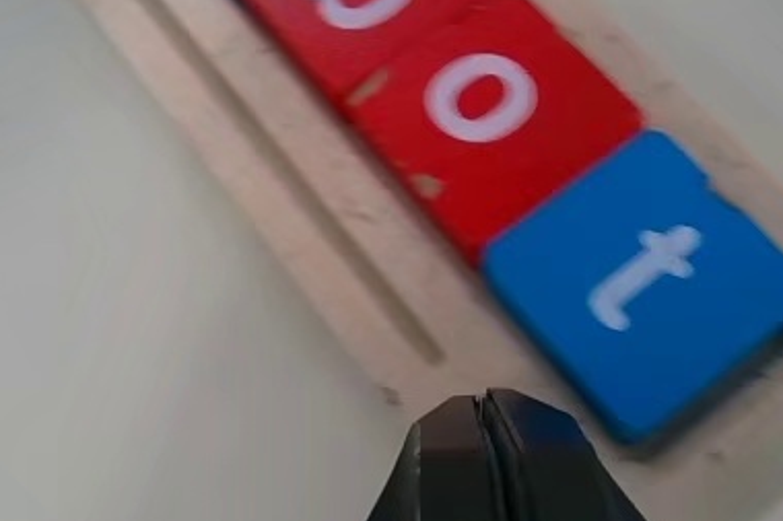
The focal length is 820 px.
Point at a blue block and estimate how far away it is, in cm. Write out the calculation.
Pixel: (648, 287)
Endpoints: (570, 185), (726, 377)
Size in the image = sqrt((726 - 570)**2 + (377 - 185)**2) = 247 px
Actual size ~ 3.3 cm
Depth = focal length * actual size / size in the image = 820 * 3.3 / 247 = 11.0 cm
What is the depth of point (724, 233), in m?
0.109
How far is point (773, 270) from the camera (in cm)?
10.8
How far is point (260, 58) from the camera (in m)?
0.131
